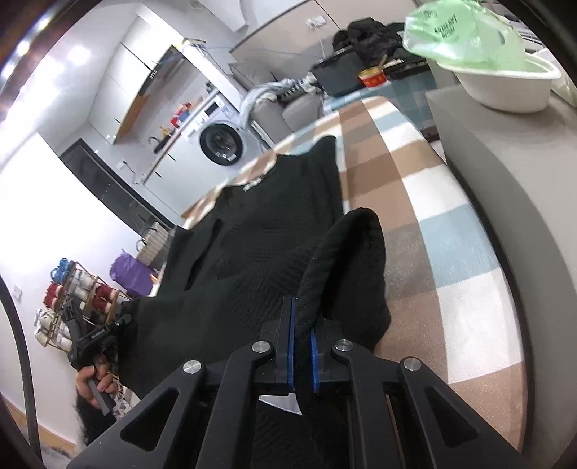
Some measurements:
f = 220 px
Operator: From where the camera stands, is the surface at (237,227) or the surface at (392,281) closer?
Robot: The surface at (392,281).
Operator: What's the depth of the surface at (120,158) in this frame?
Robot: 201.5 centimeters.
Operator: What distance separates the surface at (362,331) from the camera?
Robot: 11.8 centimeters.
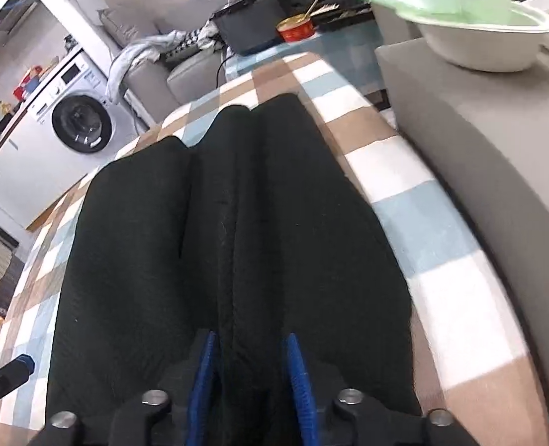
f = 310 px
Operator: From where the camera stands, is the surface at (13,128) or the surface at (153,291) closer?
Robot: The surface at (153,291).
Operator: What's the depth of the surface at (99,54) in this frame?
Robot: 146.2 centimeters.
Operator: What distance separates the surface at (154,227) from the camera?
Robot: 22.4 centimeters.
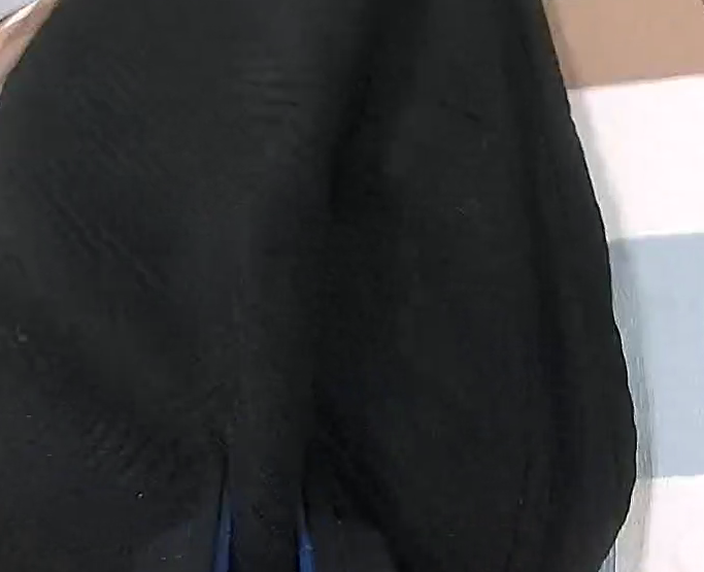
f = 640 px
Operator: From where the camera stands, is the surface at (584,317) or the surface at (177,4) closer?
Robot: The surface at (584,317).
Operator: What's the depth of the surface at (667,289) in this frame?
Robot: 15.2 centimeters.
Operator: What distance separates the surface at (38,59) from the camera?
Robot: 30.6 centimeters.
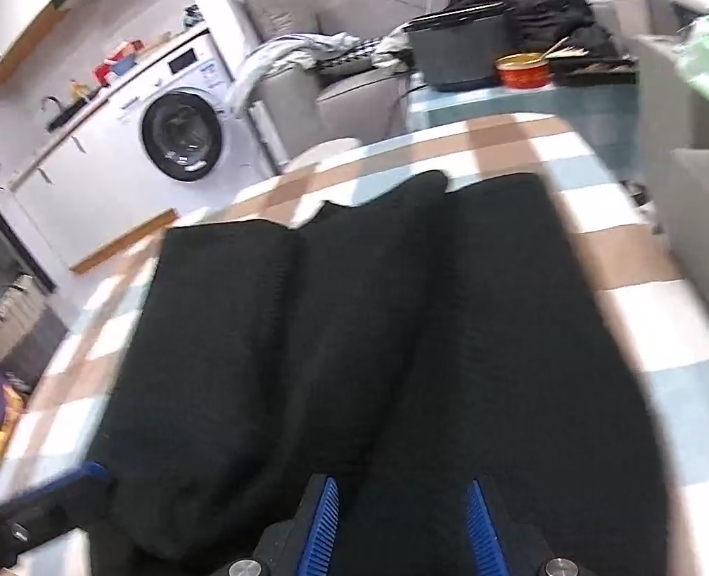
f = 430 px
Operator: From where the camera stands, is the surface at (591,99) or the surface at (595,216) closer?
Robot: The surface at (595,216).
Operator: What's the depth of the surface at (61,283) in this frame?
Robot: 252.6 centimeters.
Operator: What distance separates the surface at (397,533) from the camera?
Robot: 15.2 centimeters.
